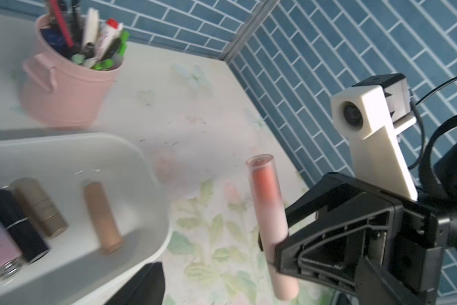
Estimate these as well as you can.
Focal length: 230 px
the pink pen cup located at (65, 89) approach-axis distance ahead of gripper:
215 mm
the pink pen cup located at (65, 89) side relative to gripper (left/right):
left
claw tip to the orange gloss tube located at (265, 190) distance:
46 mm
